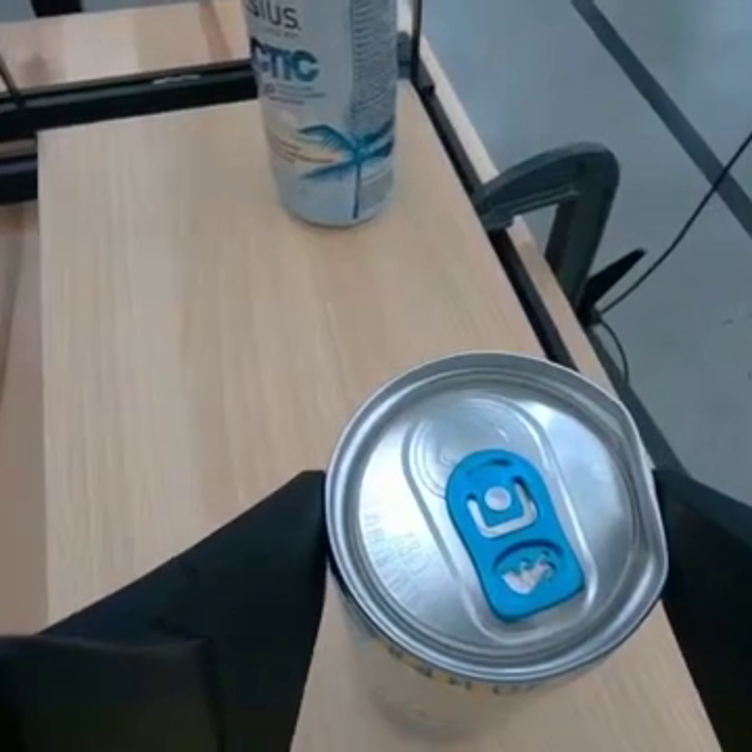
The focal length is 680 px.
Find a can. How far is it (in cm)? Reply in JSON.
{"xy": [324, 40], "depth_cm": 23.4}
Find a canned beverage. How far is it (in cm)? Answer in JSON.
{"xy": [496, 533], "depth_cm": 9.6}
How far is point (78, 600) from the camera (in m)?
0.219
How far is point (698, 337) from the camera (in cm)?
141.3
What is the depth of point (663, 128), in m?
1.793
